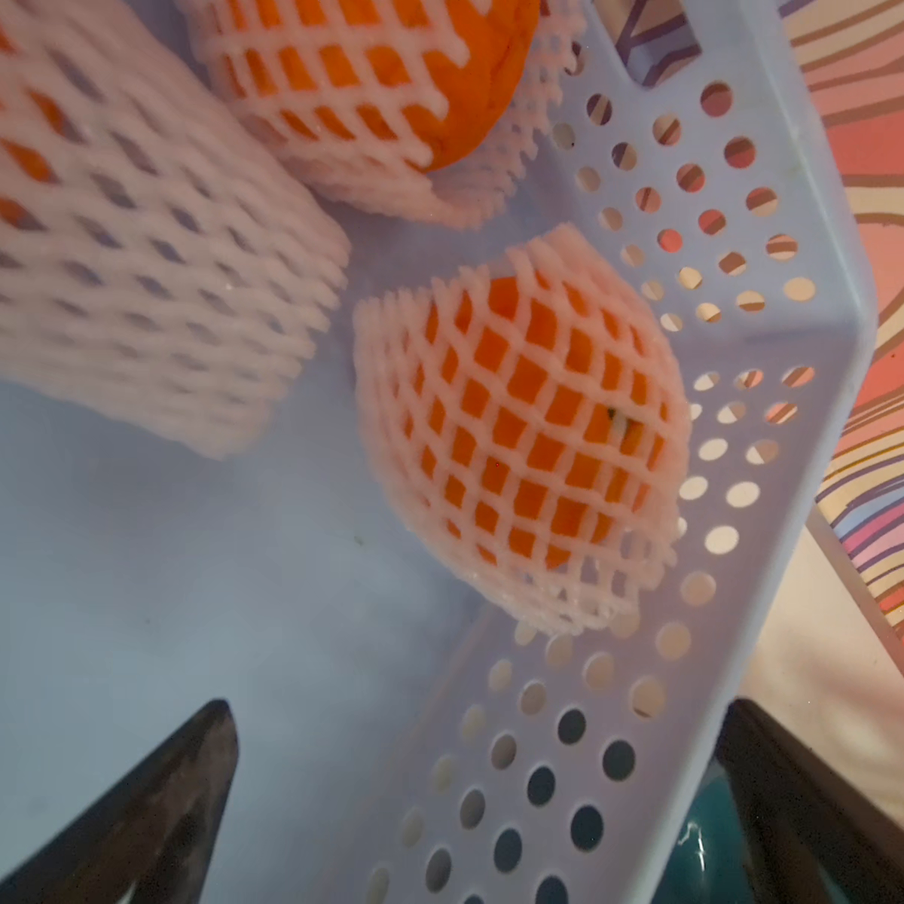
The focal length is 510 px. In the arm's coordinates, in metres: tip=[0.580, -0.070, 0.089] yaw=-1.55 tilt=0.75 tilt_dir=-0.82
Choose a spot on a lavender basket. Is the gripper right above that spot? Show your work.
Lavender basket: at (761, 258)
Spot straight below the gripper: (352, 629)
Gap right in the picture: about 0.108 m
Gap up in the picture: about 0.104 m
Picture right, in the arm's axes = (cos(yaw), sin(yaw)) = (cos(-1.55), sin(-1.55)) = (0.021, -1.000)
Picture up, in the arm's axes = (-sin(yaw), cos(yaw)) = (1.000, 0.021)
Move = gap right * picture right + gap up * picture up = 0.108 * (0.021, -1.000) + 0.104 * (1.000, 0.021) = (0.106, -0.106) m
Goal = tip + move = (0.580, -0.070) + (0.106, -0.106) = (0.686, -0.176) m
Distance to move = sqrt(0.106^2 + (-0.106)^2) = 0.150 m
Lined up (within 0.02 m)? 0.150 >= 0.02, so no
